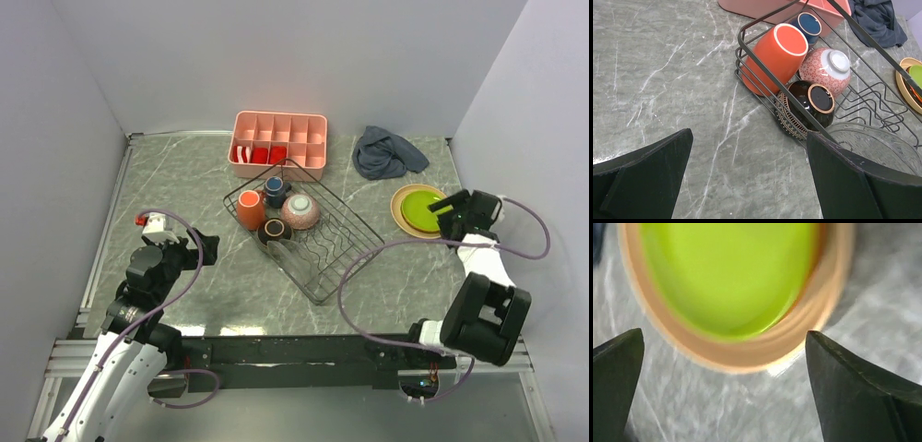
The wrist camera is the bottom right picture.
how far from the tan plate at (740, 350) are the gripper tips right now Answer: Approximately 95 millimeters
